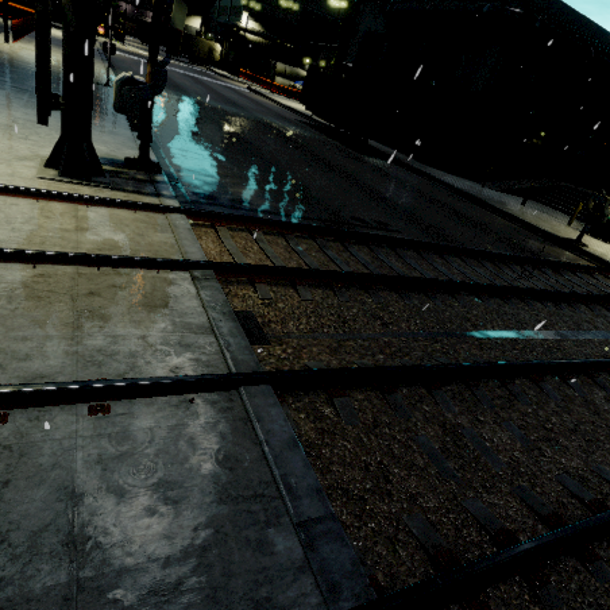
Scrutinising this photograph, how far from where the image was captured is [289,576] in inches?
102

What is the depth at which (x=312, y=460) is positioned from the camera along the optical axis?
11.7 feet

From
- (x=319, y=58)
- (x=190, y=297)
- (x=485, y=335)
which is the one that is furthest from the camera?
(x=319, y=58)

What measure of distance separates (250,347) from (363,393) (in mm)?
1292

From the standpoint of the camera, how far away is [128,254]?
5728mm

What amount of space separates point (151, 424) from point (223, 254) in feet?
13.0

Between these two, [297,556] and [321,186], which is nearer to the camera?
[297,556]

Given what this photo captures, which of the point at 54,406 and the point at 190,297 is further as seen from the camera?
the point at 190,297

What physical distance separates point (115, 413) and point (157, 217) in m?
4.46

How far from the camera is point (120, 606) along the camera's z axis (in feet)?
7.40

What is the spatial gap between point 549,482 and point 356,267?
4.85 m

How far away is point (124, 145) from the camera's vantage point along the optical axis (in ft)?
35.1

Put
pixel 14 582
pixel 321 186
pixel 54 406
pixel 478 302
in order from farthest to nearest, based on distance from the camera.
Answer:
pixel 321 186 → pixel 478 302 → pixel 54 406 → pixel 14 582

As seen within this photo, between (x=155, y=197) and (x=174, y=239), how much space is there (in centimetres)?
186

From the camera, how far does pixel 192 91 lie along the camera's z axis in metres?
30.0

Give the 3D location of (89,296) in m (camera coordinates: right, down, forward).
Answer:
(-2.24, -0.09, 4.66)

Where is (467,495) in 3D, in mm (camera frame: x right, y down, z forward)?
(1423, 1662, 3665)

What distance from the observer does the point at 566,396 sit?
5.77 m

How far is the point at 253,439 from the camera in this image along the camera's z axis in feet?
11.4

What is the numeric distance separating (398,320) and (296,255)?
2.24 meters

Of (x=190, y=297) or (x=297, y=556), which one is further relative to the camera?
(x=190, y=297)

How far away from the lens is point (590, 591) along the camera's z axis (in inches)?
122

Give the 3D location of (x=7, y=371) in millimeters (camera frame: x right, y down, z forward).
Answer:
(-2283, 518, 3463)
